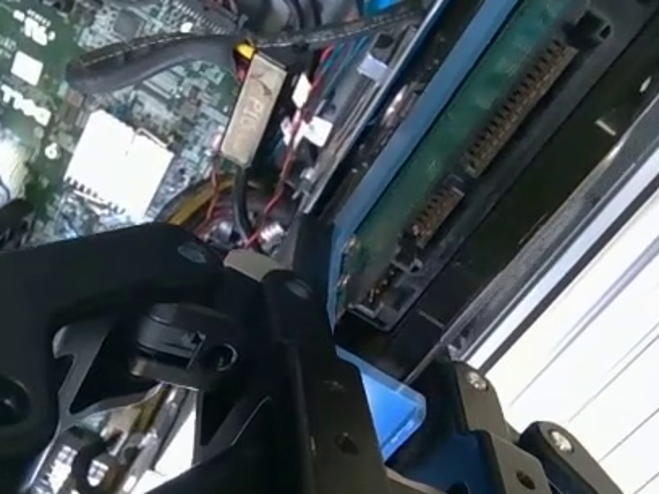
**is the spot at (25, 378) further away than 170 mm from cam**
No.

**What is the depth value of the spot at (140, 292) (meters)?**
About 0.096 m.

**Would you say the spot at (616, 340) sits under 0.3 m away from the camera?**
No.

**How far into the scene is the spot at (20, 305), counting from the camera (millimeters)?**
About 81 mm.

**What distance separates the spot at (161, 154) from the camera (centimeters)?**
About 33.1 cm.

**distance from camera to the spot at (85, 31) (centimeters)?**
About 31.6 cm.

